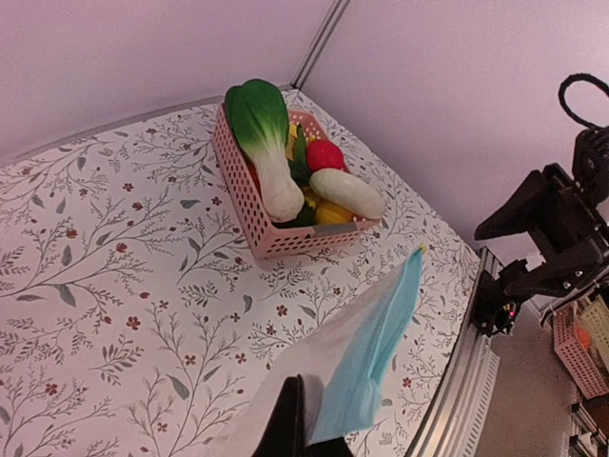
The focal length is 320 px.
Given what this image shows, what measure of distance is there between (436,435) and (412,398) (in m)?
0.08

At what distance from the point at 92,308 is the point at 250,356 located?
20.0cm

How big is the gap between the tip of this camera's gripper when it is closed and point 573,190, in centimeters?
26.3

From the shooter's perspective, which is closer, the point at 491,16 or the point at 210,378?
the point at 210,378

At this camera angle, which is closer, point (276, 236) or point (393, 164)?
point (276, 236)

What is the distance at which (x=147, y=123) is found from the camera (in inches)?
21.25

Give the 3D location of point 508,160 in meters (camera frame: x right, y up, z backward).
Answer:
(0.516, 0.159, -0.686)

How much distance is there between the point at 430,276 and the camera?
0.63 meters

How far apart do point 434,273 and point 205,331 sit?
47.9 centimetres

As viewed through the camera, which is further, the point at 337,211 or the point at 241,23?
the point at 241,23

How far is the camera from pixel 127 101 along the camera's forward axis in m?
0.51

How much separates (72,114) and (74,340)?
36.6 centimetres

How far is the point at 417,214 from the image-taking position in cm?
75.0

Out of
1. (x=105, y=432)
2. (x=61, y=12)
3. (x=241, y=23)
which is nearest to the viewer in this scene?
(x=105, y=432)

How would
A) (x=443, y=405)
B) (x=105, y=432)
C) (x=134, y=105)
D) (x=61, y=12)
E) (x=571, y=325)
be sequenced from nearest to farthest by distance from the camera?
(x=105, y=432) < (x=61, y=12) < (x=443, y=405) < (x=134, y=105) < (x=571, y=325)

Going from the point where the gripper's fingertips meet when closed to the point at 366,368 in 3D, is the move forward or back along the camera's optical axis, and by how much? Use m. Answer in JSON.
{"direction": "back", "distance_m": 0.024}

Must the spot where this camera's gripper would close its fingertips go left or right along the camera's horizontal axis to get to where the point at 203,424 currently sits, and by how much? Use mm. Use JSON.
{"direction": "left", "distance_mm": 108}

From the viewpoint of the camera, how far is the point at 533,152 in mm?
639

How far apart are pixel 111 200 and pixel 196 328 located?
0.733 ft

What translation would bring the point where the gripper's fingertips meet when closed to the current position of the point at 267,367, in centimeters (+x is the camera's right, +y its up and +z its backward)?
(-4.2, -12.6, -28.1)

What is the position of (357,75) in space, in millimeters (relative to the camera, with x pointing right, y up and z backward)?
(156, 415, -835)

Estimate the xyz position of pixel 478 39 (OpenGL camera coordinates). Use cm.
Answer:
(41.9, 43.8, -60.6)

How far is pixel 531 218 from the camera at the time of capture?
0.24 m

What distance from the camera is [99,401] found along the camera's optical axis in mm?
261

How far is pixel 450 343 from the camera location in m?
0.53

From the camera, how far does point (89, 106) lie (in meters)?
0.45

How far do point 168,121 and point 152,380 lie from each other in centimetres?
46.3
